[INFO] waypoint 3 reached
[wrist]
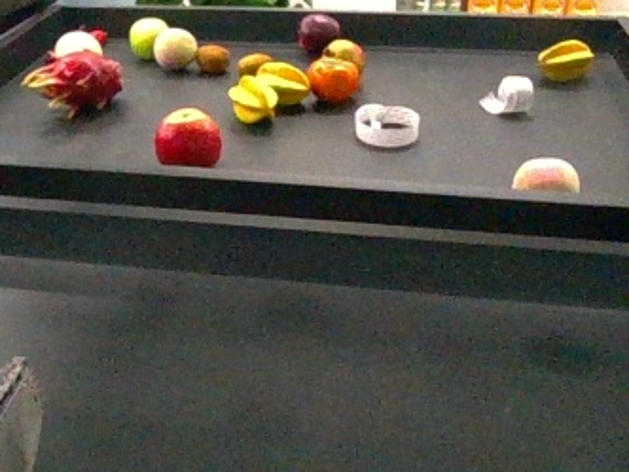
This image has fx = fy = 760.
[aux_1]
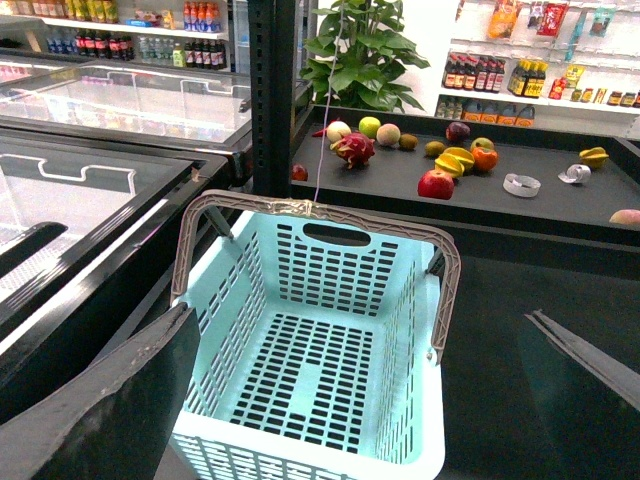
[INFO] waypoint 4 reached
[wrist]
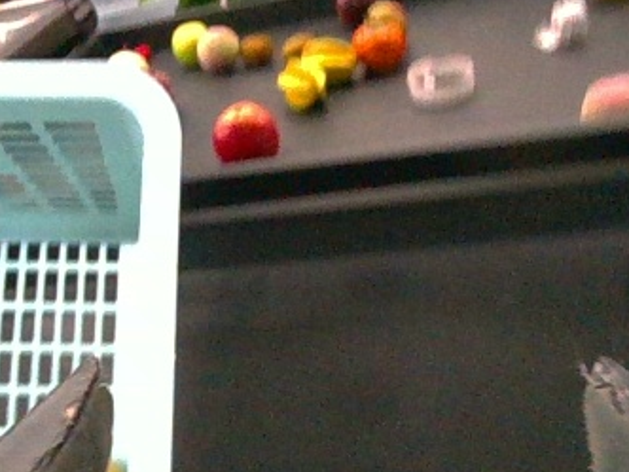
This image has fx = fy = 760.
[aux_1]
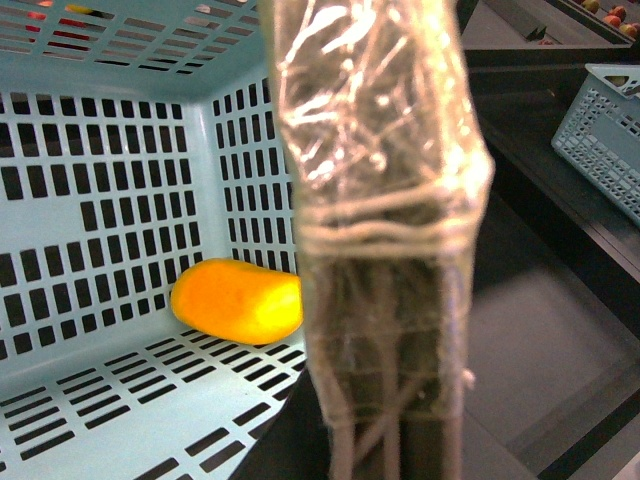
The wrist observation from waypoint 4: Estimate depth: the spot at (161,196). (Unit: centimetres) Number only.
33.6
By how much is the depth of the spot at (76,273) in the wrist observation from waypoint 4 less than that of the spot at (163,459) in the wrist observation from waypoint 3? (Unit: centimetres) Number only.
11.9
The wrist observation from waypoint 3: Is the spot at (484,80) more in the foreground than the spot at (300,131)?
No
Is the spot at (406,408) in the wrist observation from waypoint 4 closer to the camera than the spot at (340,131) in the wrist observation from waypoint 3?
Yes
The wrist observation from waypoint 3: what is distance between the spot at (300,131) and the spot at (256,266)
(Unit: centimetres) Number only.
40.6
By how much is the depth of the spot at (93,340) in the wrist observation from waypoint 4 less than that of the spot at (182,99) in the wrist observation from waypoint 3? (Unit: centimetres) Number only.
79.9
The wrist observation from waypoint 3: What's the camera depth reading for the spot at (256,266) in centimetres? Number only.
83.7
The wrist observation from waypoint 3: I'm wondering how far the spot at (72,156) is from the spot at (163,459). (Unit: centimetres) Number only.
62.0
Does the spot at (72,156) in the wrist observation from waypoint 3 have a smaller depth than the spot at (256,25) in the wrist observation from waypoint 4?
Yes
